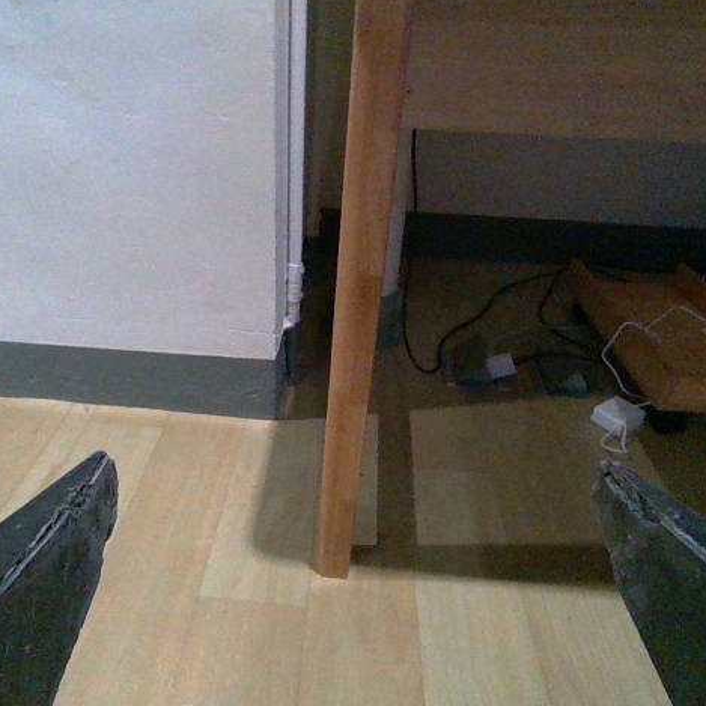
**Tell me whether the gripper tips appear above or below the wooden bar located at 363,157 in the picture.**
below

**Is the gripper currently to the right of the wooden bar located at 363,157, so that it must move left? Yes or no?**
no

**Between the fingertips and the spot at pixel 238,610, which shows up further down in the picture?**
the spot at pixel 238,610

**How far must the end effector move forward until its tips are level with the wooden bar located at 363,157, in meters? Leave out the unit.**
0.359

